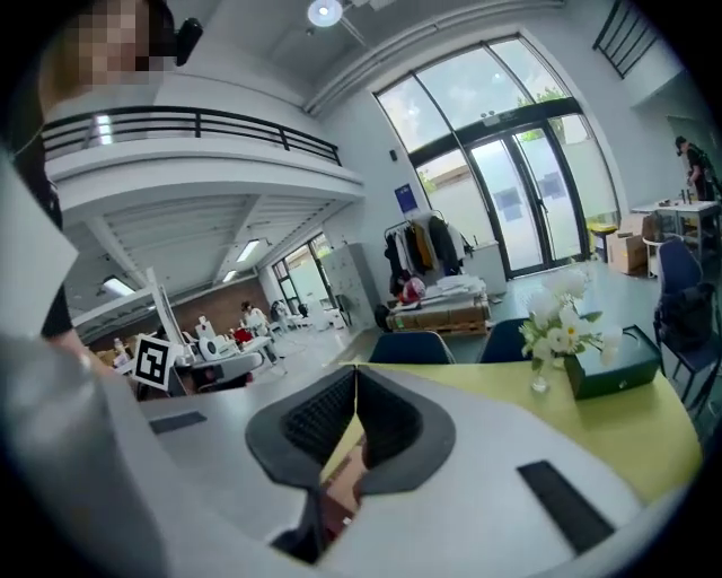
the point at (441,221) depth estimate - 91.9 inches
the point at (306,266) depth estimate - 199.9 inches
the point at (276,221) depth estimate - 131.4 inches
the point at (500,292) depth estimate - 86.6 inches
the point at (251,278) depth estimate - 218.1 inches
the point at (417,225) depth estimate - 97.8 inches
